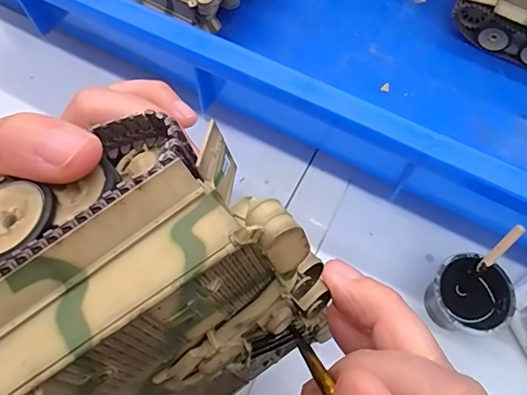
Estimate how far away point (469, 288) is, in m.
0.213
